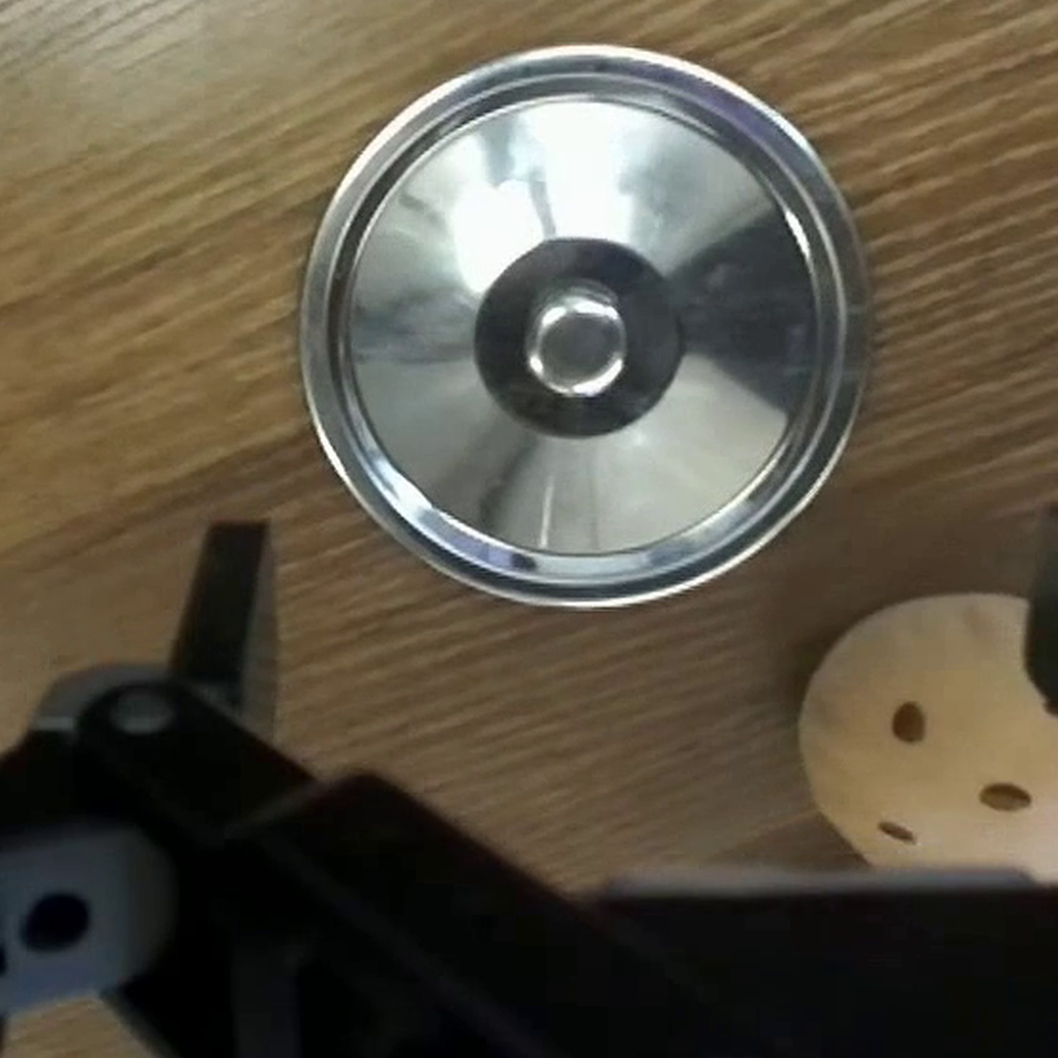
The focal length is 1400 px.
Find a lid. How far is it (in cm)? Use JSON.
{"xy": [581, 331], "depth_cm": 24.4}
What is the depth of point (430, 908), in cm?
8.4
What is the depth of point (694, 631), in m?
0.256
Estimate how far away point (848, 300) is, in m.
0.238
